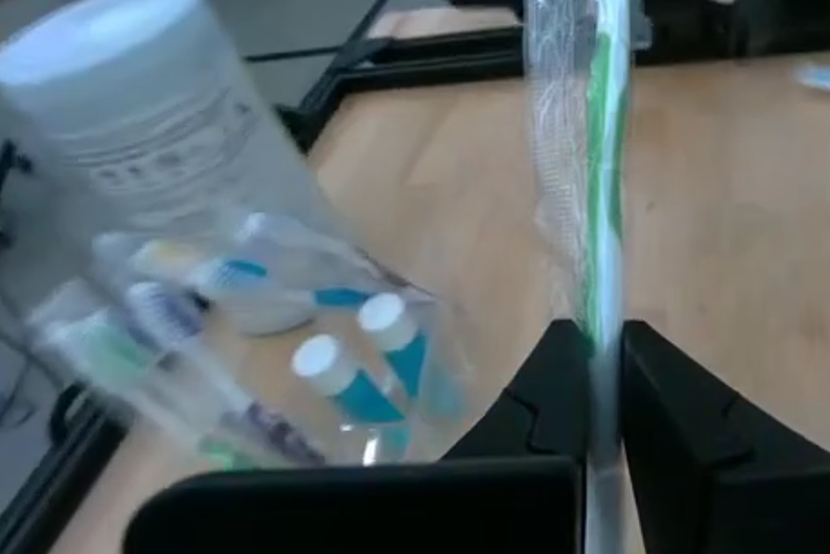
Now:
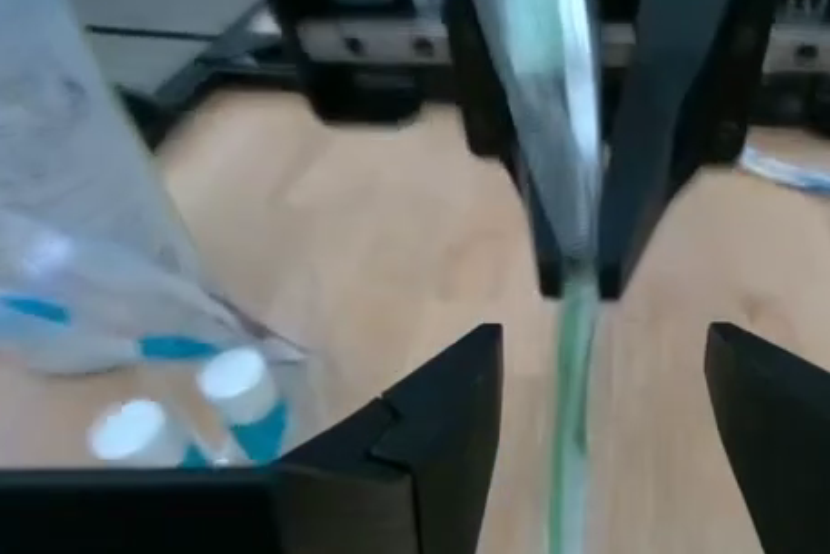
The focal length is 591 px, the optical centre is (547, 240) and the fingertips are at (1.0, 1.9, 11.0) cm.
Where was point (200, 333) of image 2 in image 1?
[356, 284]
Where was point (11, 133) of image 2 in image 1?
[206, 148]
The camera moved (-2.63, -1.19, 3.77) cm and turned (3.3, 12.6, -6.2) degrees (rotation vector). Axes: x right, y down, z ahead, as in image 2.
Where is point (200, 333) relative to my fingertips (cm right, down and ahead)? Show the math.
Match in image 1: (356, 284)
Lens distortion: small
Without the rotation = (356, 284) rotated by (-3.3, -12.6, 6.2) degrees = (191, 294)
Parallax in y = 294 - 333 = -39 px
Pixels from centre = 294 - 240 = 54 px
Depth = (focal length × move down - pixels from centre × move ahead) / parallax = (591 × (-1.19) - 54 × 3.77) / (-39) = (-703.29 - 203.58) / (-39) = -906.87 / (-39) = 23.3 cm
Right of the camera = (x - centre x) × depth / focal length = (200 - 547) × 23.3 / 591 = -13.7 cm
Down from the camera = (y - centre y) × depth / focal length = (333 - 240) × 23.3 / 591 = 3.7 cm
Offset = (right, down, depth) - fingertips = (-13.7, 3.7, 23.3) - (1.0, 1.9, 11.0) = (-14.7, 1.8, 12.3) cm
Would the fingertips close on that exact spot? no
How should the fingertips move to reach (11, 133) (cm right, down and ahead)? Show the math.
Match in image 1: (206, 148)
Lens distortion: small, but the point shifts too little to triangulate reliably
Estimated depth ≈ 23.7 cm
Right of the camera ≈ -21.8 cm
Down from the camera ≈ -4.3 cm
Offset = (right, down, depth) - fingertips = (-21.8, -4.3, 23.7) - (1.0, 1.9, 11.0) = (-22.8, -6.2, 12.7) cm
Would the fingertips close on that exact spot? no
